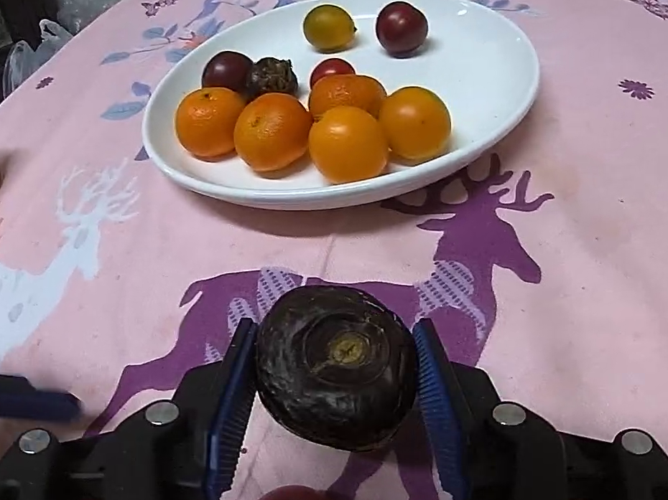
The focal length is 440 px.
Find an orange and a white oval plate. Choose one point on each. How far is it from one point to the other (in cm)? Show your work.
Orange: at (348, 143), depth ≈ 19.9 cm
White oval plate: at (476, 59), depth ≈ 28.3 cm
Offset across the image ≈ 11.9 cm
Depth offset = 28.3 − 19.9 = 8.4 cm
Total distance = √(offset across the image² + depth offset²) = √(11.9² + 8.4²) = 14.6 cm
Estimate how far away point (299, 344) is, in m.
0.11
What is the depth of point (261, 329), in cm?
11.2
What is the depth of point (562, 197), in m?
0.20
